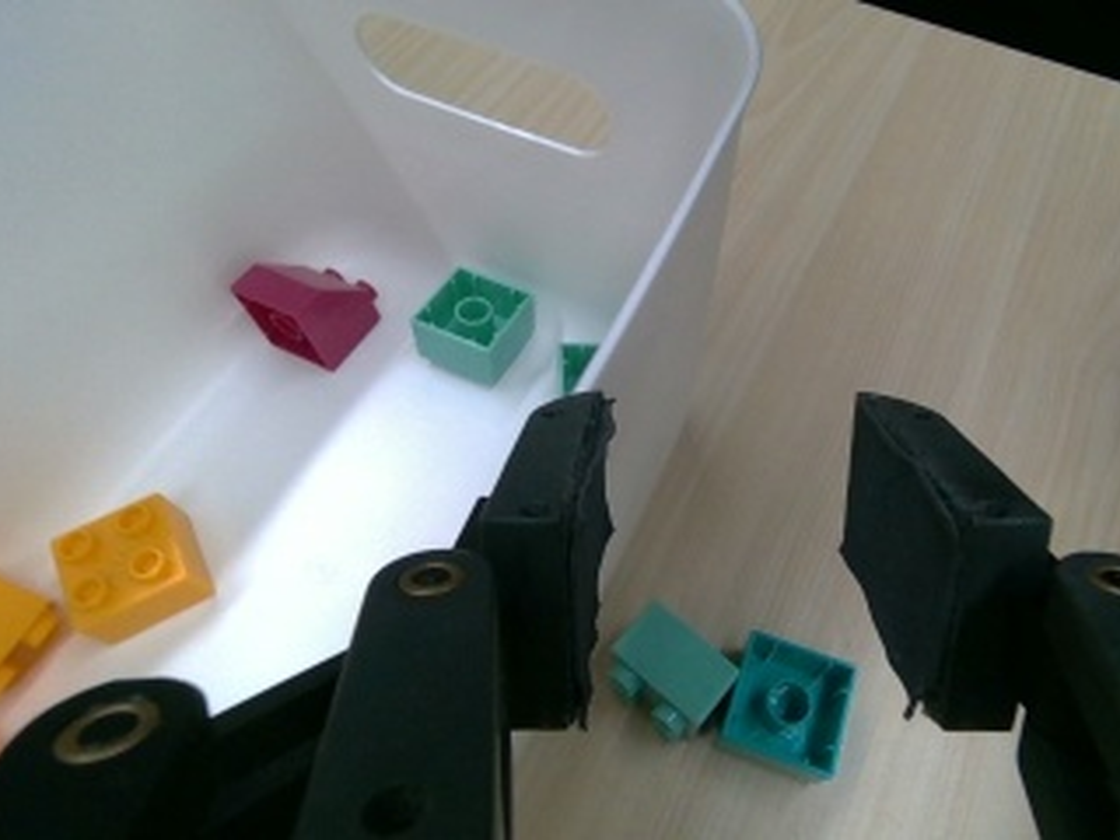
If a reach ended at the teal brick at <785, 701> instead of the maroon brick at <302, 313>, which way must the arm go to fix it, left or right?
left

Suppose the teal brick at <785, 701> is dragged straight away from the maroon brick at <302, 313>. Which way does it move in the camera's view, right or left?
right

